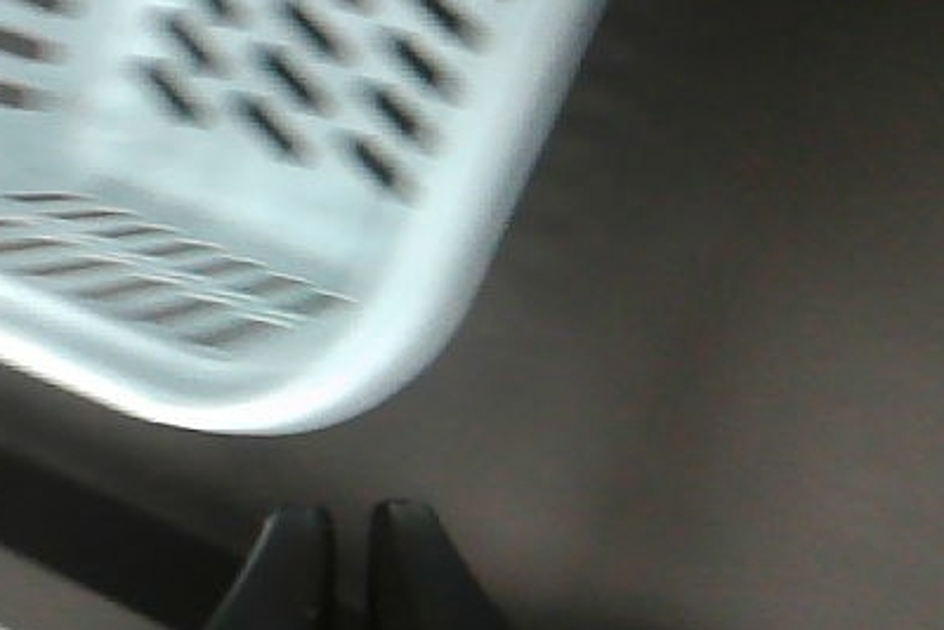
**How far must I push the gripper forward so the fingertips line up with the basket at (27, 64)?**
277 mm

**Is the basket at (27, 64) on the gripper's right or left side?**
Left

